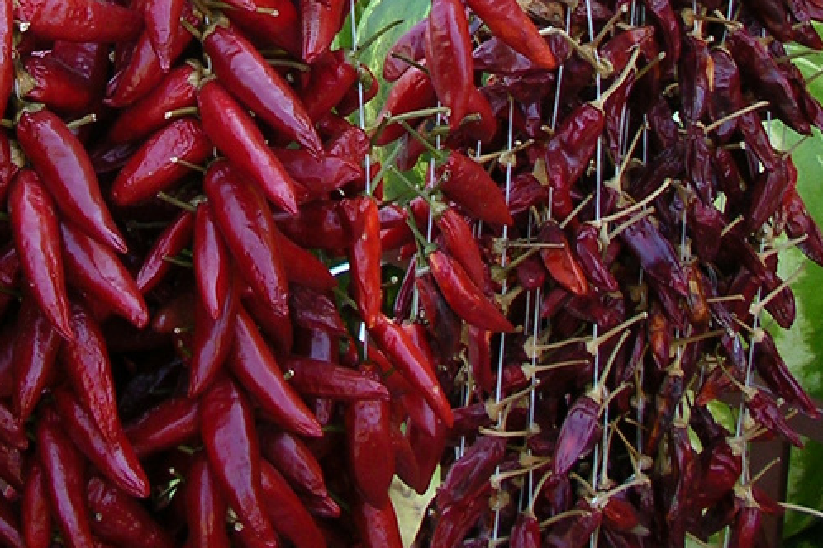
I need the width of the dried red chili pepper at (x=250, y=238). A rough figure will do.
2 cm

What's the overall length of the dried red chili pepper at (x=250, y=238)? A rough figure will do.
9 cm

